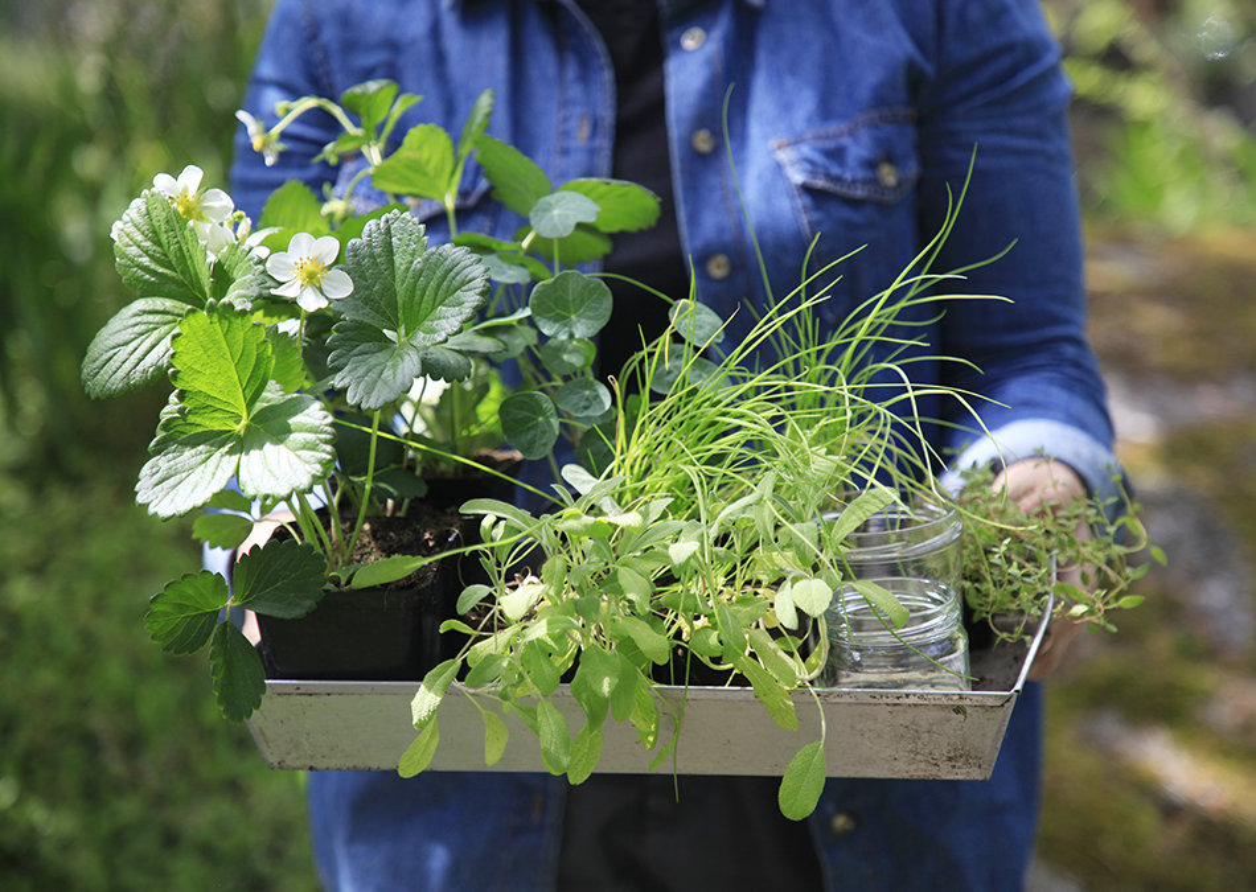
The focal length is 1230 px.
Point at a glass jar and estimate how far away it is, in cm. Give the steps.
Location: (901, 646)
Opposite edges: (829, 641), (967, 638)
Size in pixels = √((967 - 829)² + (641 - 638)²) = 138 px
True size ≈ 6.4 cm
Distance = focal length · true size / size in pixels = 1230 · 6.4 / 138 = 57.0 cm
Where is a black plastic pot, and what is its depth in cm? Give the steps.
Location: (364, 633)
Opposite edges: (263, 657), (454, 609)
Size in pixels = √((454 - 263)² + (657 - 609)²) = 197 px
True size ≈ 9.2 cm
Distance = focal length · true size / size in pixels = 1230 · 9.2 / 197 = 57.4 cm
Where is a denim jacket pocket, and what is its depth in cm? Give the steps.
Location: (857, 198)
Opposite edges: (854, 116), (857, 301)
Size in pixels = √((857 - 854)² + (301 - 116)²) = 185 px
True size ≈ 12.6 cm
Distance = focal length · true size / size in pixels = 1230 · 12.6 / 185 = 83.8 cm
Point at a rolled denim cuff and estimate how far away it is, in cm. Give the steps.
Location: (1046, 446)
Opposite edges: (965, 448), (1119, 461)
Size in pixels = √((1119 - 965)² + (461 - 448)²) = 155 px
True size ≈ 9.2 cm
Distance = focal length · true size / size in pixels = 1230 · 9.2 / 155 = 73.0 cm
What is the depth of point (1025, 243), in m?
0.833
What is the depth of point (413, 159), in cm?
62.0
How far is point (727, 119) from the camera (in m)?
0.878
